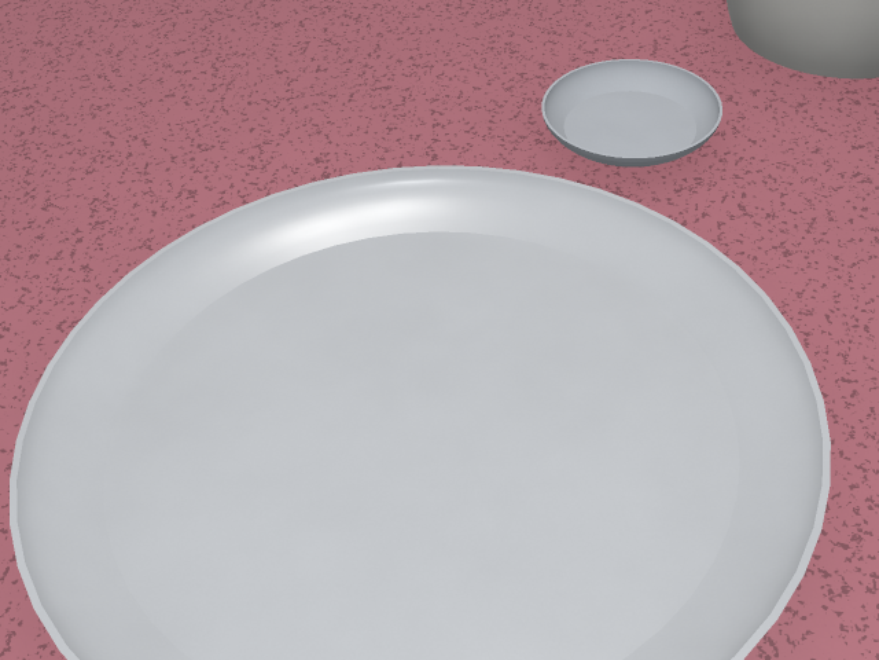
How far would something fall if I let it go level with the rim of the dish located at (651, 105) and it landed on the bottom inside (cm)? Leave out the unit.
1
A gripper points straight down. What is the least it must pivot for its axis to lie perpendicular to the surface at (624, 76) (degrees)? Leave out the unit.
47
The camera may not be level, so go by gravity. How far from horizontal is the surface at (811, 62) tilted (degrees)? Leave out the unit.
72
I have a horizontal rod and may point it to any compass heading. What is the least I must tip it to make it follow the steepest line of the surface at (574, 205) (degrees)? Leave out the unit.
34
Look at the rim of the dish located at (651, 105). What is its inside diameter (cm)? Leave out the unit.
7
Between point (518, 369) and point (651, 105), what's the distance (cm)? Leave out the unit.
17
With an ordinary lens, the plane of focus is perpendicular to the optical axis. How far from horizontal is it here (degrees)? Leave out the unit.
46
